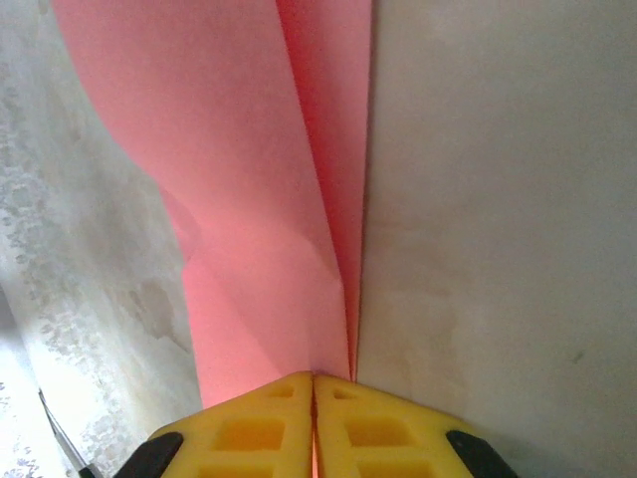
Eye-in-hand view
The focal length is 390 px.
Point (x=70, y=82) is how far from the camera? Give it in meters.
0.144 meters

What distance is point (x=100, y=268) from the camera at? Give it in meters.
0.188 meters

Next, the distance between point (x=100, y=268) and point (x=374, y=195). Give it in meters.
0.169 meters

Compare point (x=1, y=112) with point (x=374, y=195): which one is closer to the camera?
Point (x=374, y=195)

How much farther than point (x=269, y=175) is point (x=203, y=393) from the camera? Give it in meters.
0.057 meters

Give the 3D distance separating point (x=607, y=460) and point (x=1, y=112). Give it in meters.
0.309 meters

depth from camera for point (x=607, y=460)
Give it in meters.
0.053 meters

Now find how far point (x=70, y=82) is from point (x=269, y=175). Give it in meters.
0.117 meters

